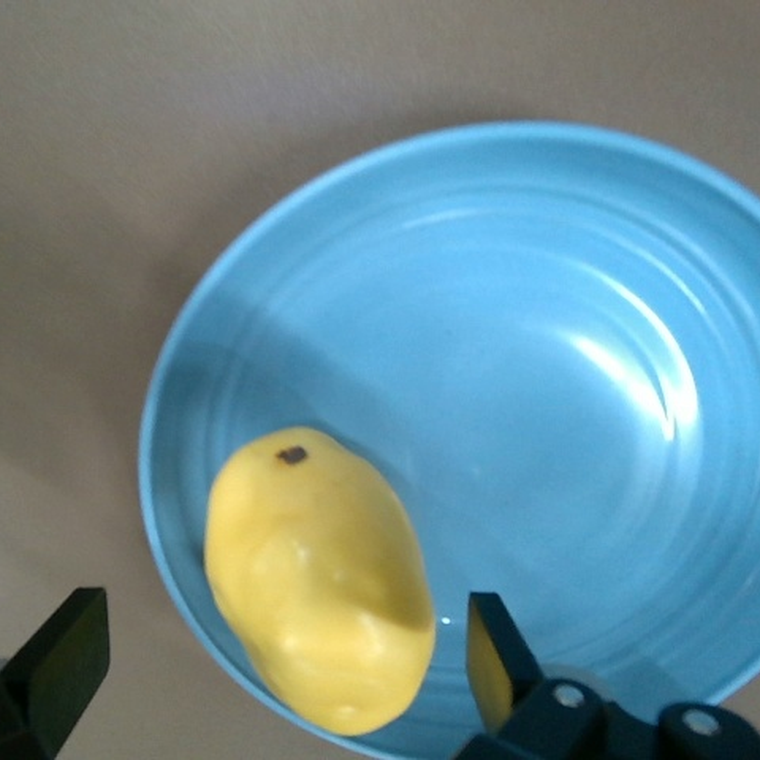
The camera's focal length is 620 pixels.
**Question:** I'm about to grab the yellow potato at pixel [322, 578]. How wide is it?
**Answer:** about 53 millimeters

**Question:** Along its longest axis, how long is the yellow potato at pixel [322, 578]?
**Answer:** about 81 millimeters

**Question:** depth from camera for the yellow potato at pixel [322, 578]
**Answer:** about 141 millimeters

